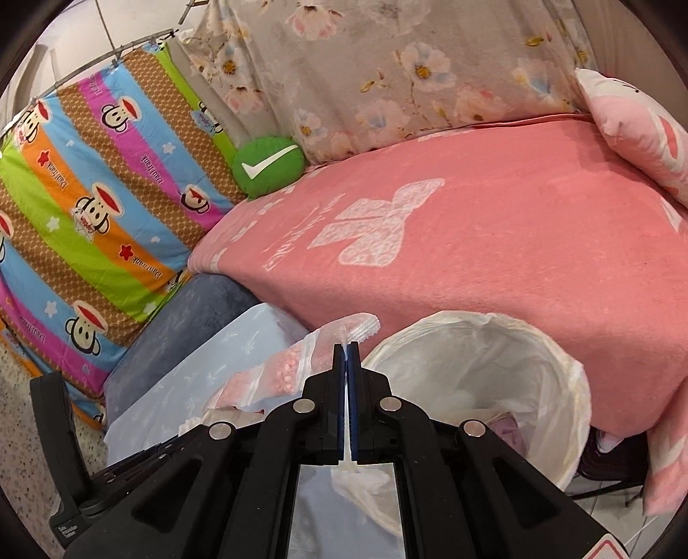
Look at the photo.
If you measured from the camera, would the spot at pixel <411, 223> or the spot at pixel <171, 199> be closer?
the spot at pixel <411, 223>
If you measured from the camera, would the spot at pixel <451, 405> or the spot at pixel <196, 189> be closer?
the spot at pixel <451, 405>
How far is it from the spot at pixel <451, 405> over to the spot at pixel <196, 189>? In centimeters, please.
about 121.1 cm
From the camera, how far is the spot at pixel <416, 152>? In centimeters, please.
about 67.0 cm
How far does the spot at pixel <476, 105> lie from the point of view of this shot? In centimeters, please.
about 58.4 cm
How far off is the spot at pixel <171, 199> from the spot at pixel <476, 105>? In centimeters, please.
about 117.8 cm
